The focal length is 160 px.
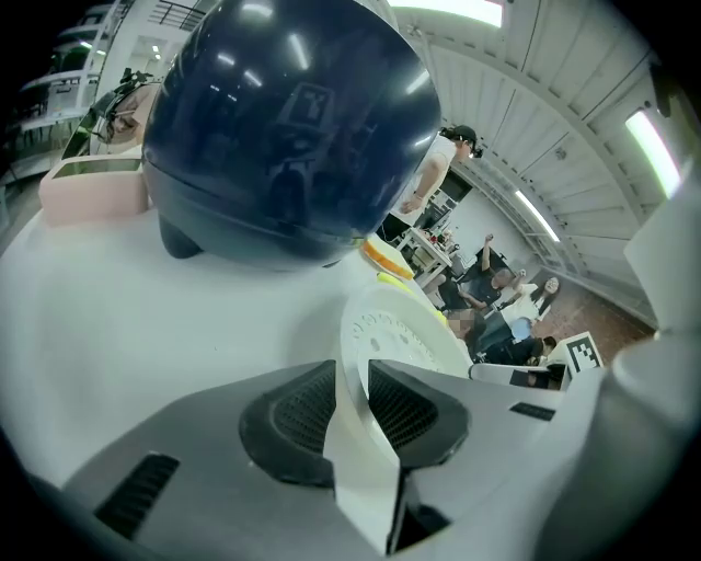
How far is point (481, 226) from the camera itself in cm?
358.4

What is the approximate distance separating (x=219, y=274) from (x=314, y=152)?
12.8 cm

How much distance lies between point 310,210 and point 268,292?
91mm

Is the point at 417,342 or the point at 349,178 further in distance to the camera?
the point at 417,342

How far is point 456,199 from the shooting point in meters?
3.79

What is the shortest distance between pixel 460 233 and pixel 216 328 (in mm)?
5018

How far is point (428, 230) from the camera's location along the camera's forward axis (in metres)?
2.34

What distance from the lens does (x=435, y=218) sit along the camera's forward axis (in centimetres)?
198.5

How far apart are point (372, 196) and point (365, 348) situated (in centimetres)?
13.5

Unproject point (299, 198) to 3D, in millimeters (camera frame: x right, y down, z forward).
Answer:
(-32, -50, 93)

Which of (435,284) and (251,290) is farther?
(435,284)

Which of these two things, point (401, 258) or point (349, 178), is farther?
point (401, 258)

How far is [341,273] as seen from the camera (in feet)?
0.81

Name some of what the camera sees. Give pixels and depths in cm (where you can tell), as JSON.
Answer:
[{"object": "glossy dark-blue round rice cooker", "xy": [285, 121]}, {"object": "white round perforated steamer tray", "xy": [393, 340], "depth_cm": 17.5}]

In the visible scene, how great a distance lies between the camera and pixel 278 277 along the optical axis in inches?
6.63

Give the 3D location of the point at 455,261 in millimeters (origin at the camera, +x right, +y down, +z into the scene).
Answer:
(2750, -502, 3966)

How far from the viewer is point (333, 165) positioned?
8.7 centimetres

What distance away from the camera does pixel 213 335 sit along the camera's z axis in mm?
94
